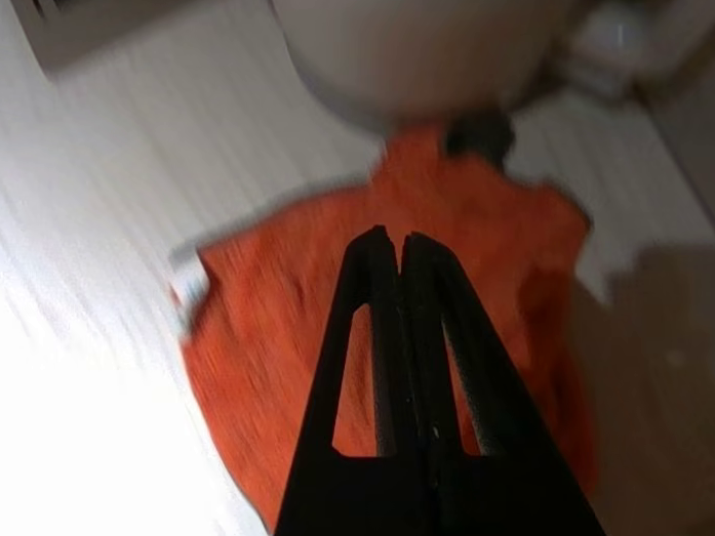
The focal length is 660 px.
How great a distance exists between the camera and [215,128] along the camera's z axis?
15.14 inches

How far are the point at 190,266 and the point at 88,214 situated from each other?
0.260 ft

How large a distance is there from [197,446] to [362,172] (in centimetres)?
17.6

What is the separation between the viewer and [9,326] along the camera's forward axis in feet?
1.23

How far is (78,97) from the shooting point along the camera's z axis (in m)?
0.40

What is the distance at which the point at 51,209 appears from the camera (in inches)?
15.18

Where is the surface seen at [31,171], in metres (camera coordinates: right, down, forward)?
(-0.194, -0.057, 0.391)

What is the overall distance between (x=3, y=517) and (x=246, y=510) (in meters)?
0.14

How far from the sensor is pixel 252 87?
38.7cm

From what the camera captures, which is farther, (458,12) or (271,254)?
(271,254)

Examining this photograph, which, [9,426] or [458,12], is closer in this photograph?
[458,12]

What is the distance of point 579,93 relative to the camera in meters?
0.35

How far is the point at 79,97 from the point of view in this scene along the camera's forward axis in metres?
0.40

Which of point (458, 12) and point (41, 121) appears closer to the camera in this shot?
point (458, 12)

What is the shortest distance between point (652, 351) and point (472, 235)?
0.373ft

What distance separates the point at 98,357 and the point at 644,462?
0.30 metres

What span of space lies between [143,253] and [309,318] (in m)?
0.11

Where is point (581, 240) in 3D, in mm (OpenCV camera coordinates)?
(110, -13, 326)

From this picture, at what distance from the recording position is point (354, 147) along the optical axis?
37.5 cm

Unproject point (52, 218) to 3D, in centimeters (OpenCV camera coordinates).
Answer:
(-17.9, -2.9, 38.4)

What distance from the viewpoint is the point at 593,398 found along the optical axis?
1.126ft
